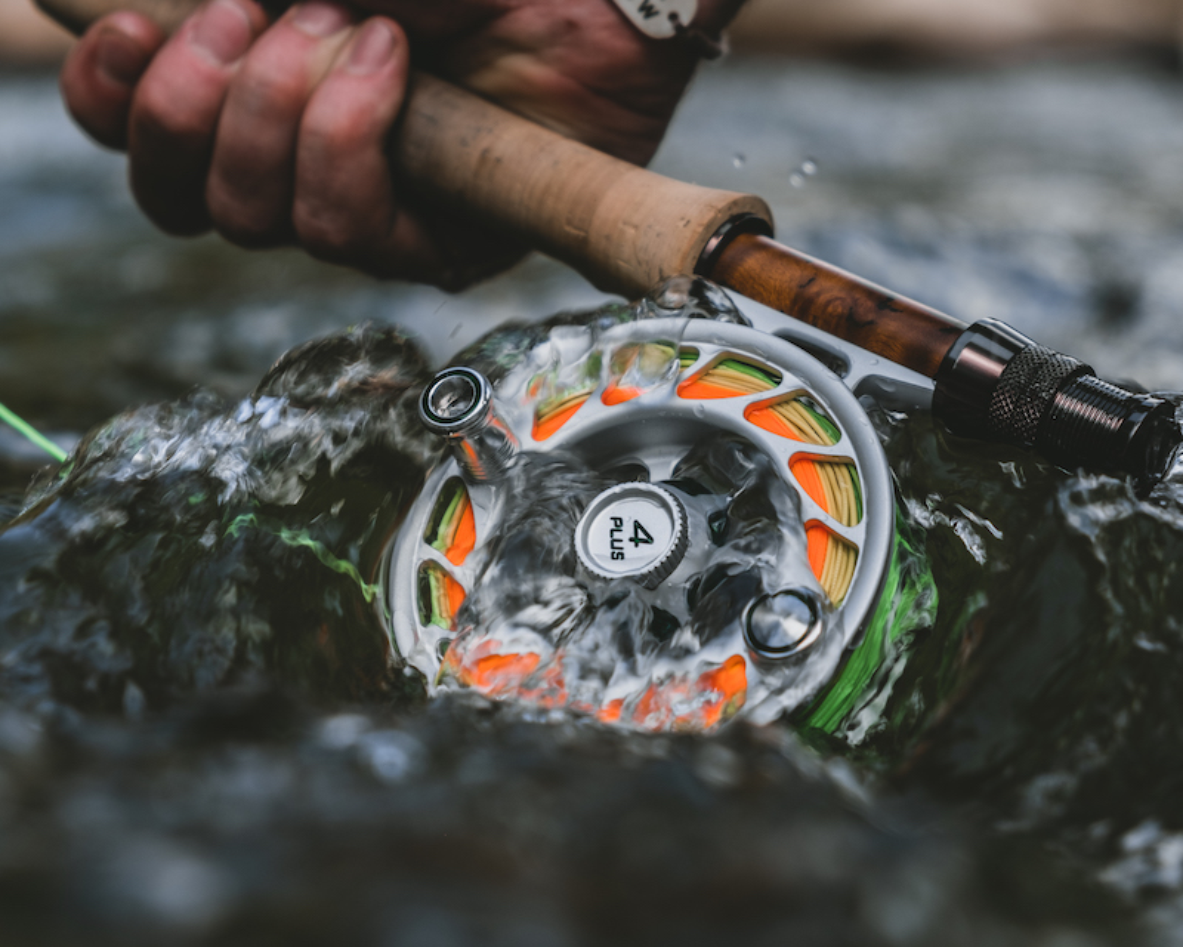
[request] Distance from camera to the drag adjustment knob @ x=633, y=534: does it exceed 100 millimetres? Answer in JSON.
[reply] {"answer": true}
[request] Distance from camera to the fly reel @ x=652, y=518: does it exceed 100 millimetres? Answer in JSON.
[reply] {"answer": true}
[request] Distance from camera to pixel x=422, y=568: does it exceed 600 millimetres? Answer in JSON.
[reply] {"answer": false}
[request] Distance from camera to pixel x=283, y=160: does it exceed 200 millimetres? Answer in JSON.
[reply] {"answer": true}
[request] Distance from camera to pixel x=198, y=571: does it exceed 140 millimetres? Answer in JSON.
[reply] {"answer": true}
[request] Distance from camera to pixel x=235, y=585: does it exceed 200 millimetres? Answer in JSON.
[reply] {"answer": true}
